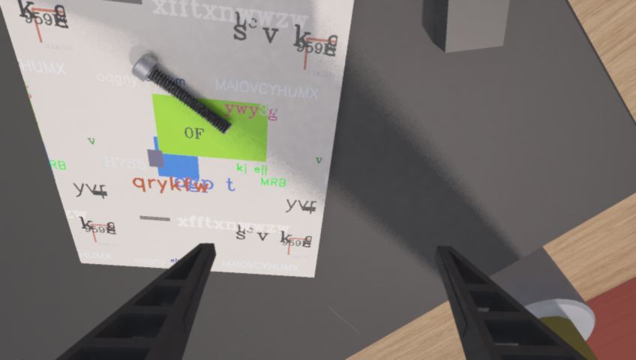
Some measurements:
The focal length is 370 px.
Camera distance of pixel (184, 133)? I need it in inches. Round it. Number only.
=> 8
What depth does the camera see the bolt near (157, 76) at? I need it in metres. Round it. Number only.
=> 0.18
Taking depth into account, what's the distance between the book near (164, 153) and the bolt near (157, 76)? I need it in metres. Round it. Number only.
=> 0.05
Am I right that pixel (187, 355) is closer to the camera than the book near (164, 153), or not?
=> No.
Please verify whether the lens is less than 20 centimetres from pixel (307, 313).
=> No.
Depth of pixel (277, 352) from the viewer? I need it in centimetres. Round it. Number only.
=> 37
